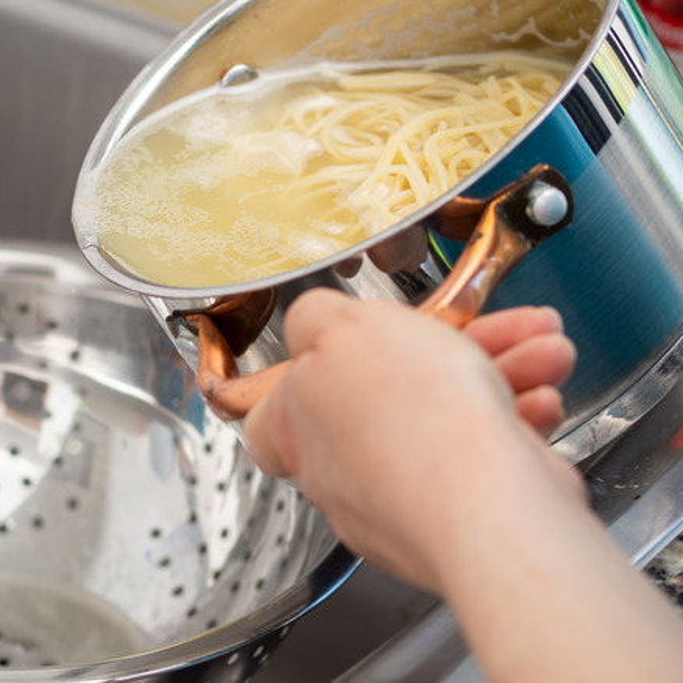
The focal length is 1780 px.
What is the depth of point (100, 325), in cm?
66.4
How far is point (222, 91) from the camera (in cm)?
56.7
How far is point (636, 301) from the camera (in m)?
0.468
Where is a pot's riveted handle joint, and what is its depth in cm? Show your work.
Position in the image: (448, 300)
Opposite edges: (198, 375), (573, 200)
Size in pixels = √((573 − 198)² + (375 − 200)²) = 414 px
Physical size ≈ 10.1 cm
Distance = focal length × physical size ÷ size in pixels = 1780 × 10.1 ÷ 414 = 43.4 cm
